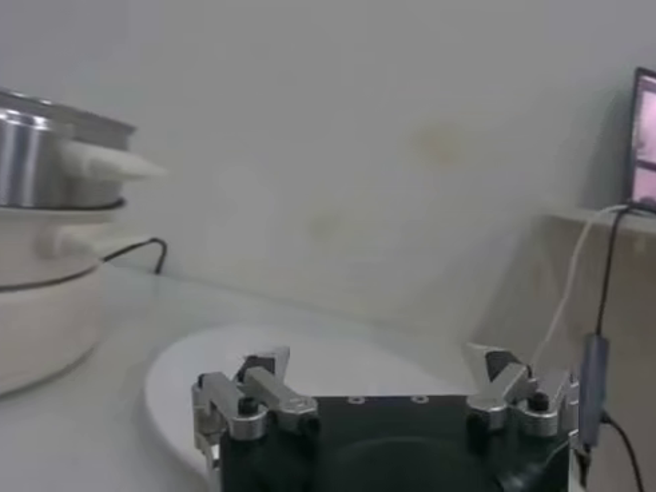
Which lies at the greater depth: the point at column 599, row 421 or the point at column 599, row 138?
The point at column 599, row 138
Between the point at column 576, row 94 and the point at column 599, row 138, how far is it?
8.6 centimeters
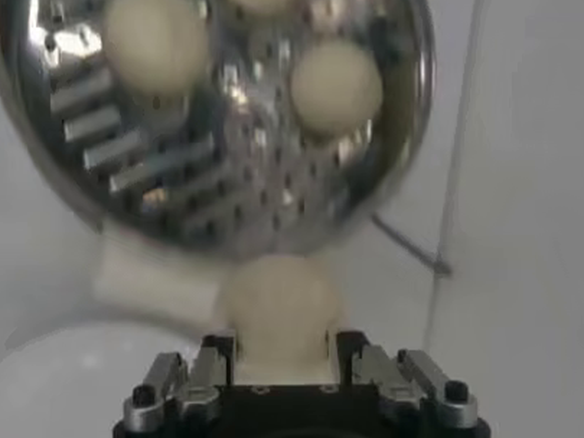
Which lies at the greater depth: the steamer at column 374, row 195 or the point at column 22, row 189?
The point at column 22, row 189
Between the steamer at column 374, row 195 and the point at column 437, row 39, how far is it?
37.1 centimeters
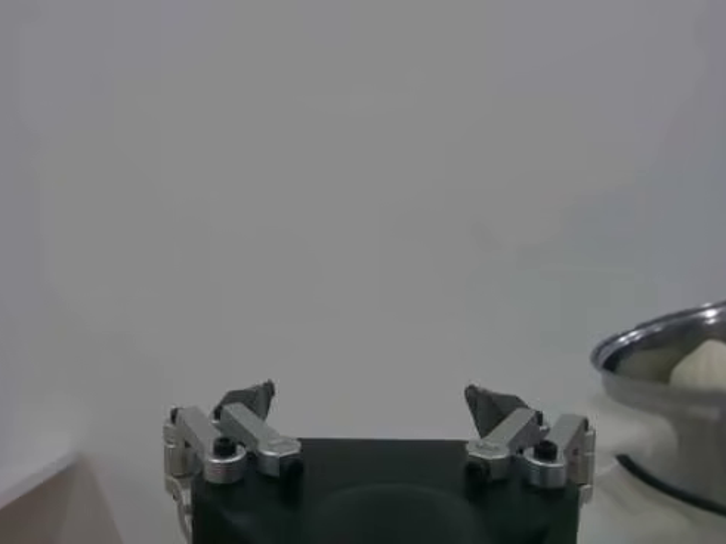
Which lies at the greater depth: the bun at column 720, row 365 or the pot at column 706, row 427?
The bun
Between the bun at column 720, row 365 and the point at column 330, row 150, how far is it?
48.1 centimeters
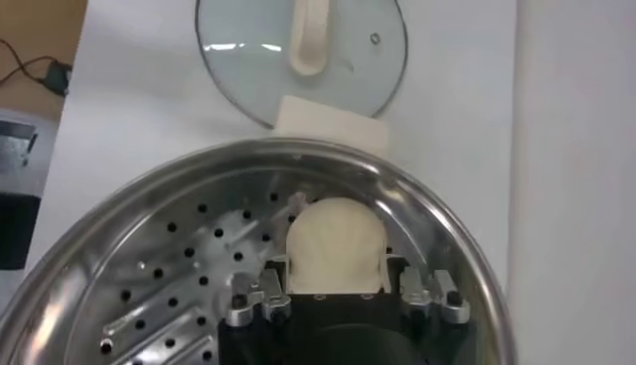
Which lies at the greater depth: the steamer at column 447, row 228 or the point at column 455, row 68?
The point at column 455, row 68
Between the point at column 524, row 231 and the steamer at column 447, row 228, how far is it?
33.0 centimeters
